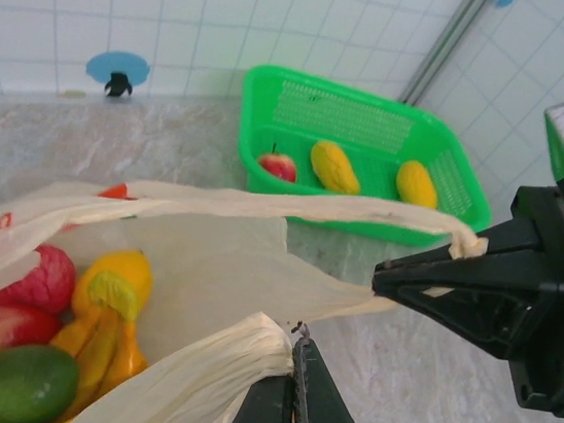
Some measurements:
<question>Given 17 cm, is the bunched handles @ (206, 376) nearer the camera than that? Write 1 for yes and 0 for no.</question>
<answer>1</answer>
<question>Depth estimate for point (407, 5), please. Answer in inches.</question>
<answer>29.2 in</answer>
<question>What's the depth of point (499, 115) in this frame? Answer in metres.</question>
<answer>0.781 m</answer>
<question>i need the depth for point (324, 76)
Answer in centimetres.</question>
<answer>79.8 cm</answer>
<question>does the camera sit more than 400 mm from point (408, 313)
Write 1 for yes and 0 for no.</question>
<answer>1</answer>
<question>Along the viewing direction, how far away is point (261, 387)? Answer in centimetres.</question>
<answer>6.9 cm</answer>
